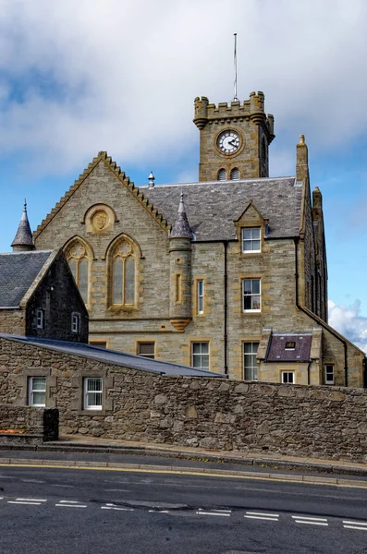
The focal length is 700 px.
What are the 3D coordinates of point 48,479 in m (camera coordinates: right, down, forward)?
(-3.09, 4.64, 16.03)

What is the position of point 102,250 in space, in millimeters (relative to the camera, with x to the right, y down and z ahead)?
(-5101, -1652, 43938)

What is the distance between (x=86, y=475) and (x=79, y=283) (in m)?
27.8

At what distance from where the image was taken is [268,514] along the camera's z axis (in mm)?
12609

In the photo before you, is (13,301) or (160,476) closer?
(160,476)

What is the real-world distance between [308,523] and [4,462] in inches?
393

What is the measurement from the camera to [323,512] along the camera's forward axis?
1297cm

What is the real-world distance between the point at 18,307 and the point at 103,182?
16286 millimetres

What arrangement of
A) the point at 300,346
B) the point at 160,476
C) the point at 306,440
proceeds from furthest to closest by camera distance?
1. the point at 300,346
2. the point at 306,440
3. the point at 160,476

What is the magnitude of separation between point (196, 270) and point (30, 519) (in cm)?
3093

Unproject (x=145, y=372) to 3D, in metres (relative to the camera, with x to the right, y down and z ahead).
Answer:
(-1.21, 3.06, 22.44)

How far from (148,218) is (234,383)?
2387 centimetres

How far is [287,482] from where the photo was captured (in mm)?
16891

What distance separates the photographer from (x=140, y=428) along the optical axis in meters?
22.3

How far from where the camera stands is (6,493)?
46.0 feet

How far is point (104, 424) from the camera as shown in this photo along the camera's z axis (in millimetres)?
23000

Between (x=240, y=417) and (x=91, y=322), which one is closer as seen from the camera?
(x=240, y=417)

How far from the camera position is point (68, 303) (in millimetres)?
35594

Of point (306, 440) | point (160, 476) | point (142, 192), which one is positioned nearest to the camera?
point (160, 476)

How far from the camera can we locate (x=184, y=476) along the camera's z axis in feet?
56.1

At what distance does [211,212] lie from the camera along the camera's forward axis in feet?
146

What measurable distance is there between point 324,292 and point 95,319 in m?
18.8
